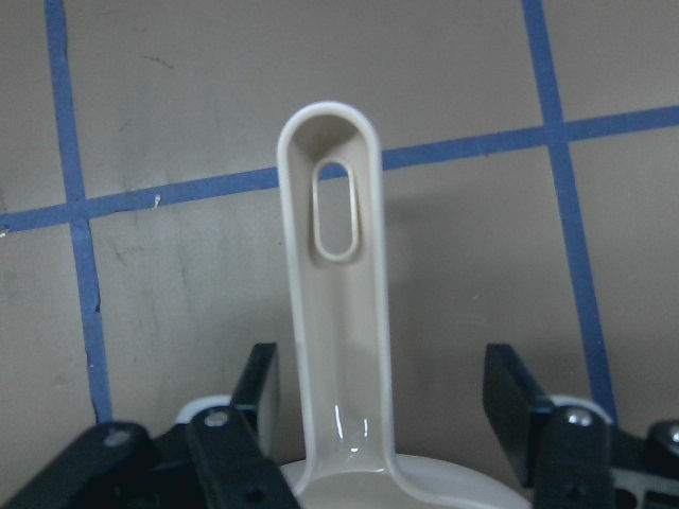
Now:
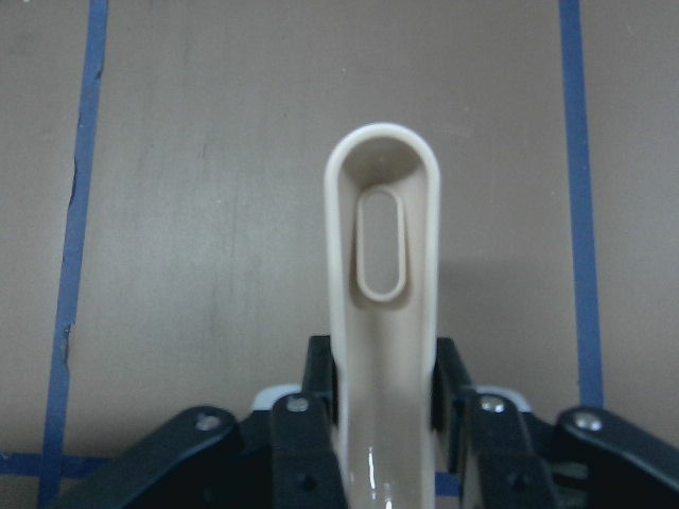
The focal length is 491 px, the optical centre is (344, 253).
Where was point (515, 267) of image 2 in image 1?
hidden
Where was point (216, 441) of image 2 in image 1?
on the gripper
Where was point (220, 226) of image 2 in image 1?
hidden
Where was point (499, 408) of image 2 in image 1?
on the gripper
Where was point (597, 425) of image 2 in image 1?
on the gripper
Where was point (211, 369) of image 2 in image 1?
out of view
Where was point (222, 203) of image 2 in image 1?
hidden
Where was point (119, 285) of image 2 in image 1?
out of view
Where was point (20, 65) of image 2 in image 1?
out of view
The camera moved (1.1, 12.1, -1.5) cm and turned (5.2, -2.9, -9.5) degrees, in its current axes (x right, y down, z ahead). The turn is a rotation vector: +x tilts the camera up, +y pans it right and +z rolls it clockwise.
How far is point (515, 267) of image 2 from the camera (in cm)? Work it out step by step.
Same point in image 1: hidden, so can't triangulate
Depth ≈ 22.2 cm
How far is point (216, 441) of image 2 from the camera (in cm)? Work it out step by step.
Same point in image 1: it moves with the camera, so can't triangulate
Depth ≈ 9.6 cm
